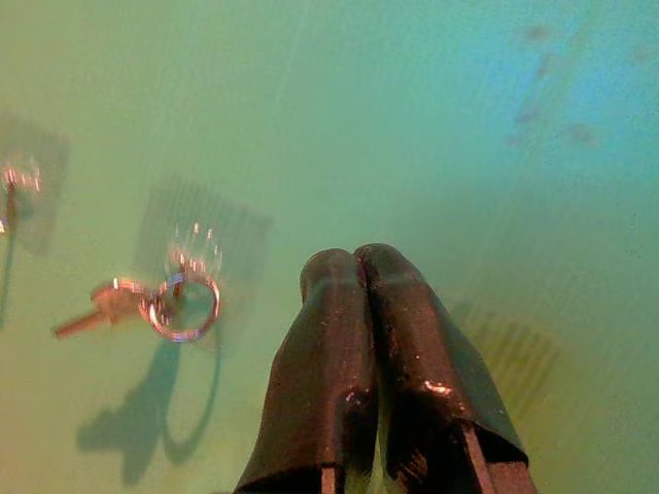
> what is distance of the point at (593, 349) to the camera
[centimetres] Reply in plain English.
In camera coordinates, the point at (593, 349) has a depth of 9.9 centimetres.
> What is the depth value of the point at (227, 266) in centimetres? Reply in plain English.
The distance from the camera to the point at (227, 266) comes out to 13.5 centimetres.
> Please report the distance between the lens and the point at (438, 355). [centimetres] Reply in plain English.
The point at (438, 355) appears at a camera distance of 6.3 centimetres.
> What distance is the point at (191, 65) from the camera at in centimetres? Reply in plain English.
The point at (191, 65) is at a depth of 13.5 centimetres.
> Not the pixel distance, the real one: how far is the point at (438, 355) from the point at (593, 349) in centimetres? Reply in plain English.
As the crow flies, the point at (438, 355) to the point at (593, 349) is 6.0 centimetres.
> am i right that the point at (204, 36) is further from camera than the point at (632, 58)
Yes
